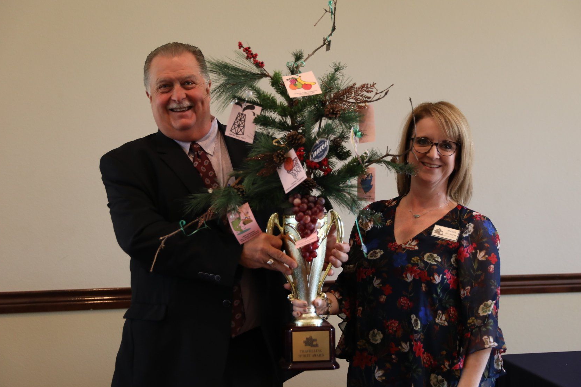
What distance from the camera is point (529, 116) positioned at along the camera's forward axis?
9.38 ft

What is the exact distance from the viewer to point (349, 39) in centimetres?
271

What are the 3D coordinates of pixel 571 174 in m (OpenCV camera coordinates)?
(1.52, -0.11, 2.91)

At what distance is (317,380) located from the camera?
2.71 meters

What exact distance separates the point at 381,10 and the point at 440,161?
4.75ft

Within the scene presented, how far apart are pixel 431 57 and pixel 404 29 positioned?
20cm

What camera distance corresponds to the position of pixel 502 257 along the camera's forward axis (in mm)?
2816

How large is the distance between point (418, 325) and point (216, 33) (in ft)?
5.70

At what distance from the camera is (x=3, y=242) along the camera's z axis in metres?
2.44

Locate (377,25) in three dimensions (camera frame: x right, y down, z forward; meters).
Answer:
(0.44, -0.85, 2.74)

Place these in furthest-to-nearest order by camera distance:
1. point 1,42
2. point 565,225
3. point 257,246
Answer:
1. point 565,225
2. point 1,42
3. point 257,246

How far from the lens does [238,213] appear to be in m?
1.37

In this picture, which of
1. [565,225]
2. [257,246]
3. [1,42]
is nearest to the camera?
[257,246]

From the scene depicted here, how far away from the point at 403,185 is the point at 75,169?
154 centimetres

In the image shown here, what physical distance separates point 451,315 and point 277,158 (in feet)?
2.16

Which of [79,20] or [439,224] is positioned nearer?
[439,224]

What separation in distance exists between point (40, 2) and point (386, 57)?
5.42 feet

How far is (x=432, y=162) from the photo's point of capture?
1.56 metres

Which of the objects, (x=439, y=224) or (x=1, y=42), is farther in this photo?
(x=1, y=42)

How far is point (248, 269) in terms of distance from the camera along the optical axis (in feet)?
5.11

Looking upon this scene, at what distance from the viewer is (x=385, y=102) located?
2757mm

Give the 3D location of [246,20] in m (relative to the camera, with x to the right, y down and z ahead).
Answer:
(-0.21, -0.84, 2.62)

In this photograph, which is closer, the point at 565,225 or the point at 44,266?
the point at 44,266
